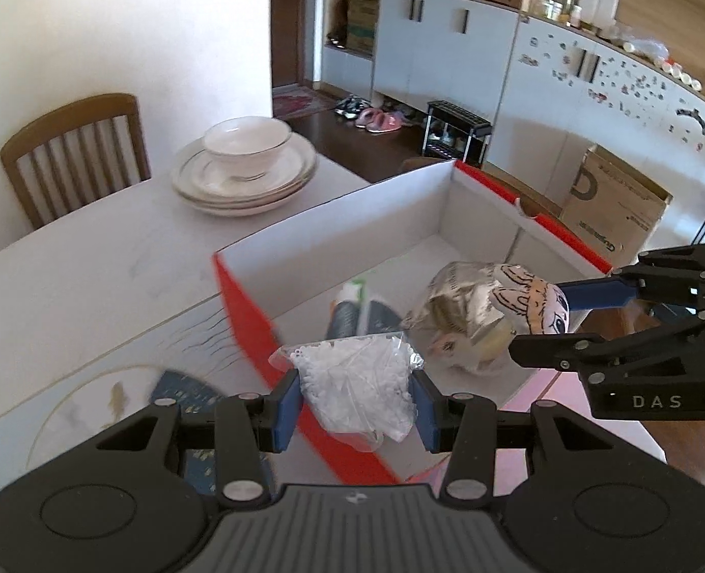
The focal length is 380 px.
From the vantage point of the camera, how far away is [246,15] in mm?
957

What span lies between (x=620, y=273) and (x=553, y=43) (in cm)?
178.4

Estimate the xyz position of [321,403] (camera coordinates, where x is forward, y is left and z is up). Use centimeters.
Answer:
(14.0, 1.2, -4.4)

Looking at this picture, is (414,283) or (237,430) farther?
(414,283)

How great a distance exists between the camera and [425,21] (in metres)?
1.81

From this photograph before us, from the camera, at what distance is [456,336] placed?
0.32 m

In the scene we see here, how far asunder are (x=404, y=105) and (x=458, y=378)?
2454mm

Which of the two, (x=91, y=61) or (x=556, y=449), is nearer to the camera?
(x=556, y=449)

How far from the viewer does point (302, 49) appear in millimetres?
2690

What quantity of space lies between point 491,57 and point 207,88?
1.43 meters

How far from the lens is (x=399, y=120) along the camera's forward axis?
7.756ft

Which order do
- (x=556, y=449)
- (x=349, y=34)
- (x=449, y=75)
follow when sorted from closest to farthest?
1. (x=556, y=449)
2. (x=449, y=75)
3. (x=349, y=34)

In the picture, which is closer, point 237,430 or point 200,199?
point 237,430

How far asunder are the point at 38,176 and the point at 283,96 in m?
2.29

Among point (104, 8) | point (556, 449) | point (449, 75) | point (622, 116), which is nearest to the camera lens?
point (556, 449)

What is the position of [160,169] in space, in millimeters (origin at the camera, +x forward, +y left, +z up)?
(1120, 643, 392)

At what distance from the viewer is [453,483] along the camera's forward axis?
2.41 inches

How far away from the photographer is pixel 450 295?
0.998 feet

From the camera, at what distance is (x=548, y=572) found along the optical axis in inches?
1.44

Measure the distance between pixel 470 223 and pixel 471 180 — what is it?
0.05 meters

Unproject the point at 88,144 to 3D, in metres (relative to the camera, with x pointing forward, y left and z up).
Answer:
(0.861, 0.770, 0.413)

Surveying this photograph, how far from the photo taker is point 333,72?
2.67 meters

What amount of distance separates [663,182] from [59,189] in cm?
228.8
